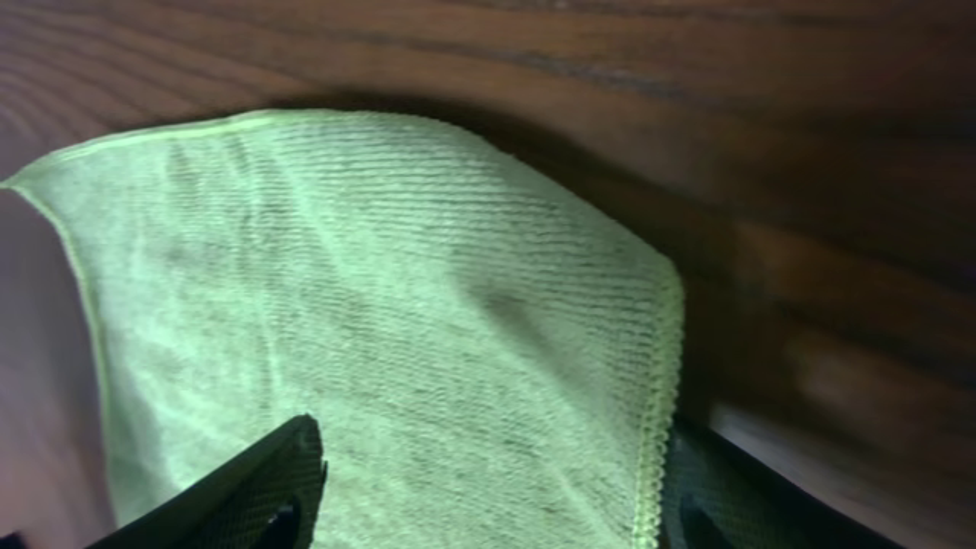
how much to nudge the hand left or right for the cloth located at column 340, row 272
Left 4.6 centimetres

Please estimate how far the cloth lies ahead of the gripper tips along its pointing axis.
~7.1 centimetres

how much up/down does the arm need to go, in the gripper frame, to face the cloth straight on
Up 0.6 centimetres

